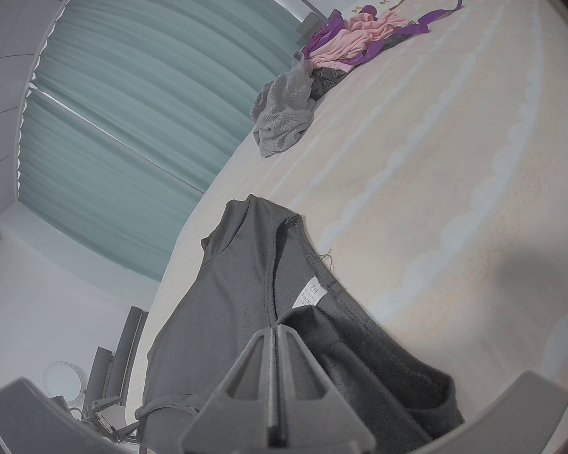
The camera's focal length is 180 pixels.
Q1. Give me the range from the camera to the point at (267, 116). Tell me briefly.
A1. It's about 0.30 meters away.

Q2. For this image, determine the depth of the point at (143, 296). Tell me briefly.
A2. Its depth is about 1.87 meters.

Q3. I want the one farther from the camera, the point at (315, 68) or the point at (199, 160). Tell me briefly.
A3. The point at (199, 160) is further away.

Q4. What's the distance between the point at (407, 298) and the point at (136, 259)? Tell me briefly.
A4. My estimate is 2.77 meters.

